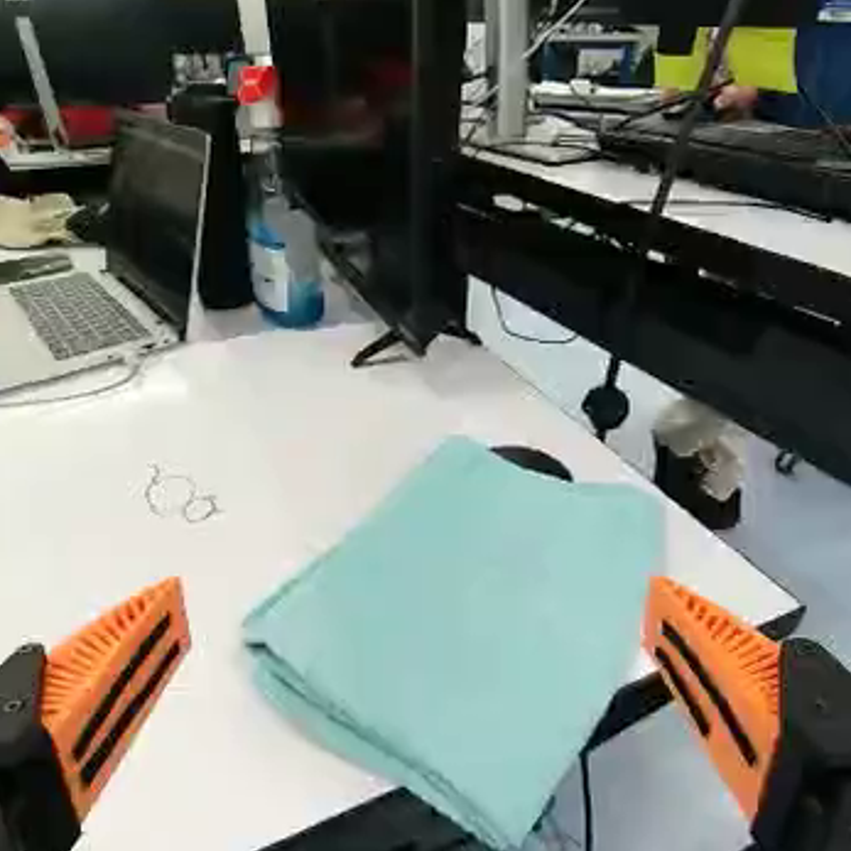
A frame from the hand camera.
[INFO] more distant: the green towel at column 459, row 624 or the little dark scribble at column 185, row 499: little dark scribble
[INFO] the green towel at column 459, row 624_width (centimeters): 18.6
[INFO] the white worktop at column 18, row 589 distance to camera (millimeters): 375
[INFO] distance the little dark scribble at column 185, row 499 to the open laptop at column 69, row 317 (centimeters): 40.5
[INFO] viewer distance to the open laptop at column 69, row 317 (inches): 27.9
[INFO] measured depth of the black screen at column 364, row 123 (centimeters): 55.0
